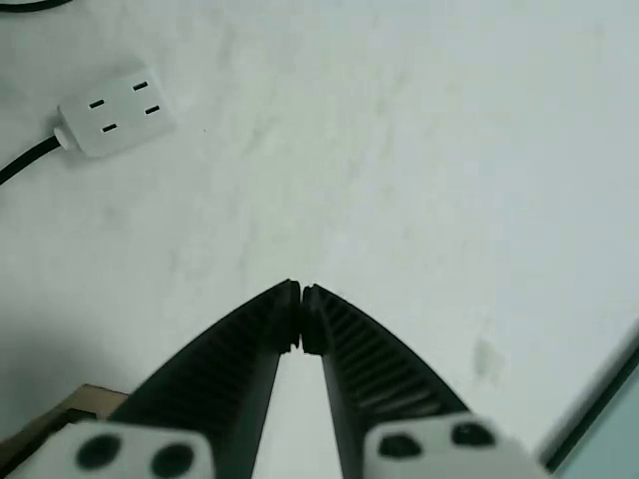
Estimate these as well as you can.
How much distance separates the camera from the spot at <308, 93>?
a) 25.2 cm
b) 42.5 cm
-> a
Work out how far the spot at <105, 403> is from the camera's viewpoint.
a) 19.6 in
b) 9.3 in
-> b
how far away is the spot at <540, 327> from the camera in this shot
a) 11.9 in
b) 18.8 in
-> a
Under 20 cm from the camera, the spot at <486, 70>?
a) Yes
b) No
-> b
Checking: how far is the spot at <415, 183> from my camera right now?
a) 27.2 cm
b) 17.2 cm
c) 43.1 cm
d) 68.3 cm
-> a
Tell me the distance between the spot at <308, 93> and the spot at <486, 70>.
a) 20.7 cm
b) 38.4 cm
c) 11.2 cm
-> c
